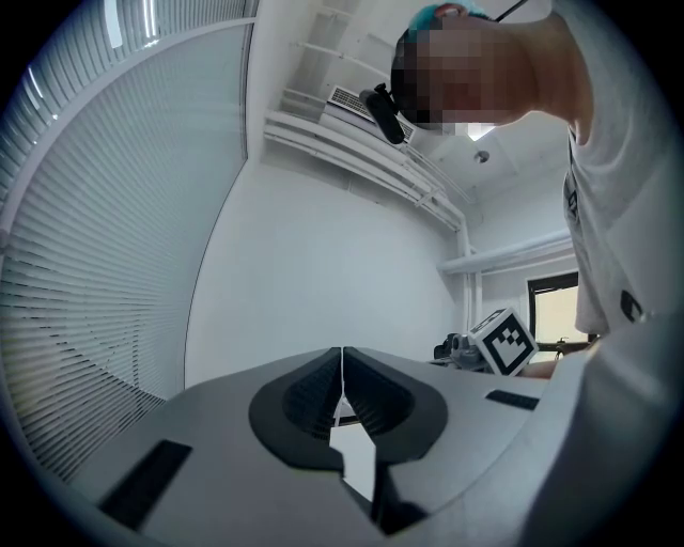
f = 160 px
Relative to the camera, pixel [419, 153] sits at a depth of 1.62 metres.
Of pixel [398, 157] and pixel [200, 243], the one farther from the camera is pixel [398, 157].
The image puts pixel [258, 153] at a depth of 1.31 metres.
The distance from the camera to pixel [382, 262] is 1.84 metres.
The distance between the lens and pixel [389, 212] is 2.09 metres.
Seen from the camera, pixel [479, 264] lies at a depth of 1.73 metres.
